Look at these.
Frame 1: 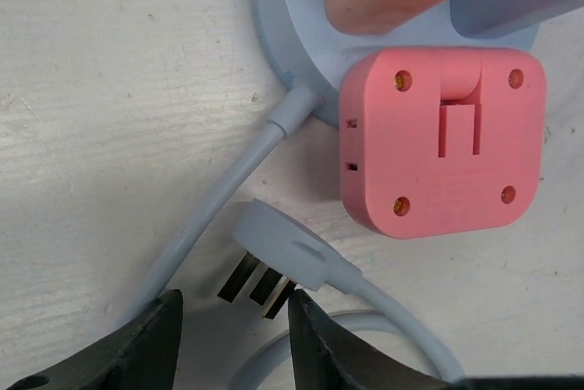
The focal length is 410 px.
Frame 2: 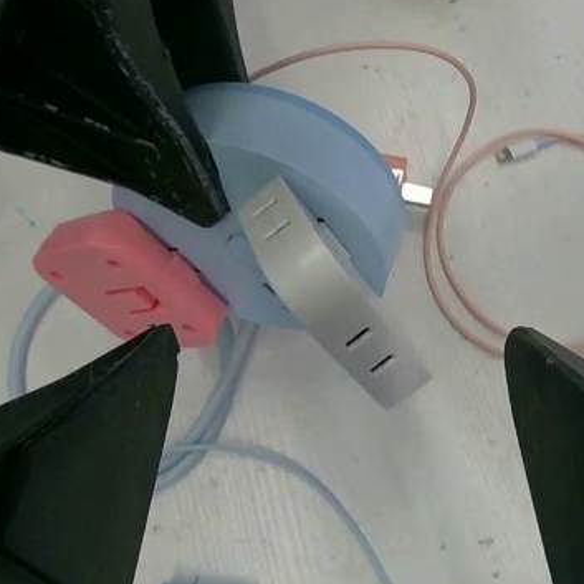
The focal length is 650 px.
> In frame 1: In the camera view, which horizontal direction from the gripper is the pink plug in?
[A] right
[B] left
[A]
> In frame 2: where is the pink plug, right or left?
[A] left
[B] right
[A]
